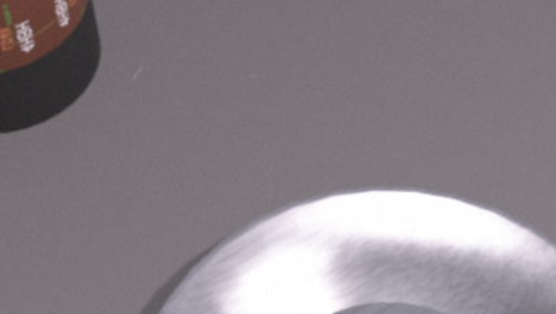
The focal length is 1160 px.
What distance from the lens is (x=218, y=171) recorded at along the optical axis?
49.6cm

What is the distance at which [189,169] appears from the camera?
0.497 meters

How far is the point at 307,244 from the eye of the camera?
456 millimetres

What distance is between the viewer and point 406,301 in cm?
45.5
